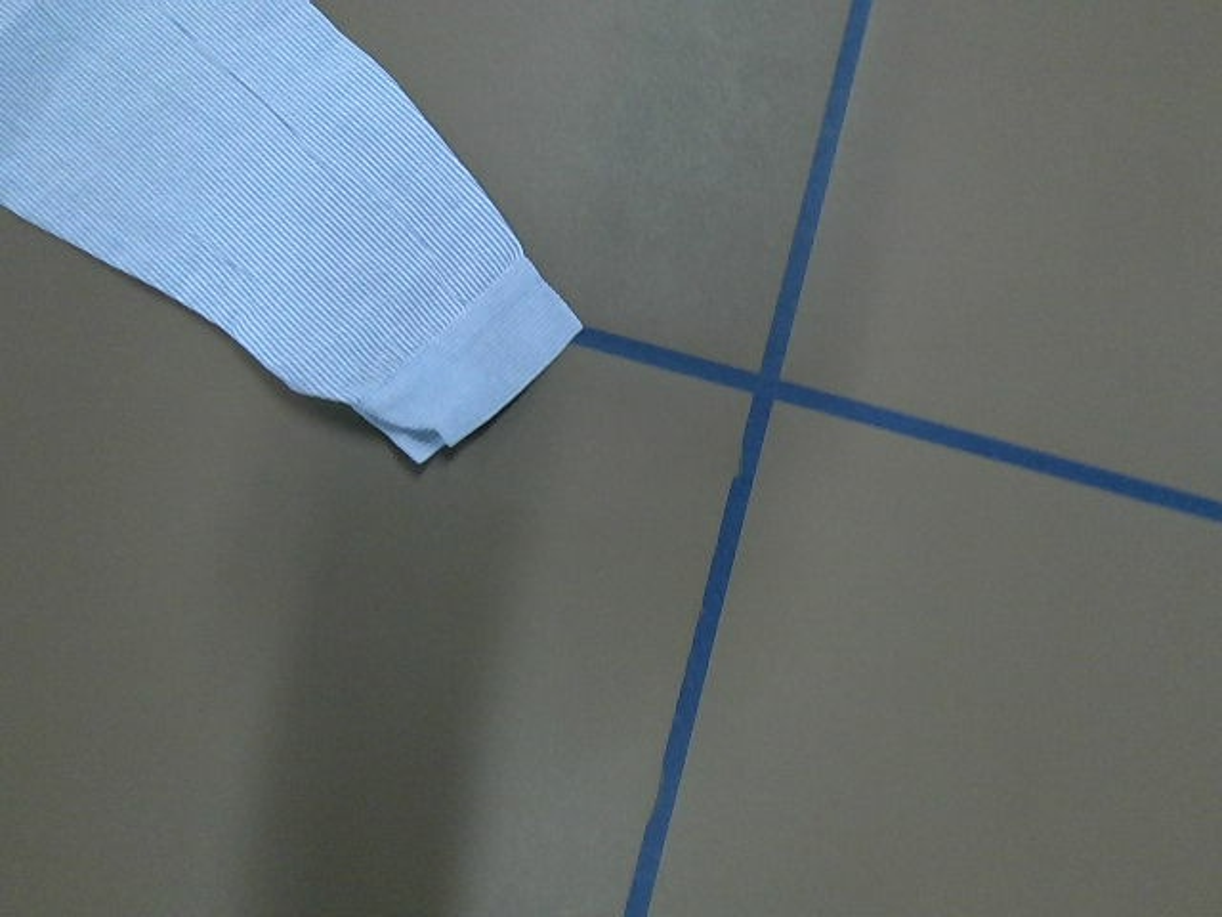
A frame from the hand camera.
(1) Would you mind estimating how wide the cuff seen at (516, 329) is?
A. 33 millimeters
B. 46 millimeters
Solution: B
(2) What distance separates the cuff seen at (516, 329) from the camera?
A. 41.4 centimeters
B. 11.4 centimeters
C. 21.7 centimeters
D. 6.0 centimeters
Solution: A
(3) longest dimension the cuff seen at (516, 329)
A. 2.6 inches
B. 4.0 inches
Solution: B
